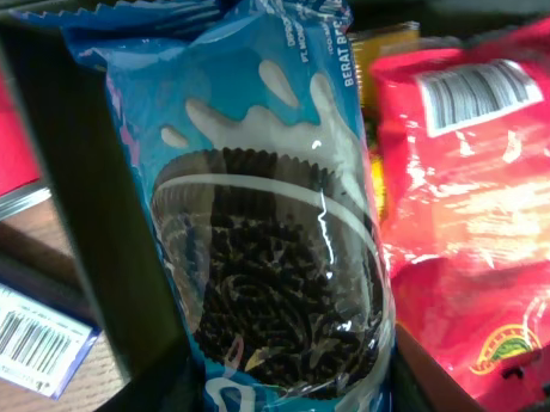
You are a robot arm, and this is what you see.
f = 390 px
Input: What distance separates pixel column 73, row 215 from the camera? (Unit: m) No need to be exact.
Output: Roughly 0.09 m from the viewpoint.
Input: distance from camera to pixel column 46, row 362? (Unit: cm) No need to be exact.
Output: 15 cm or so.
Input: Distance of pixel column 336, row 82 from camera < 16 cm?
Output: Yes.
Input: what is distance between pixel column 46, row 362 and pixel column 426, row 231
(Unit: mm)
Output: 157 mm
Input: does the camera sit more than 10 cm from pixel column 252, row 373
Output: No.
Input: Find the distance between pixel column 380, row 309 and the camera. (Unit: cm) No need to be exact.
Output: It's roughly 7 cm from the lens.
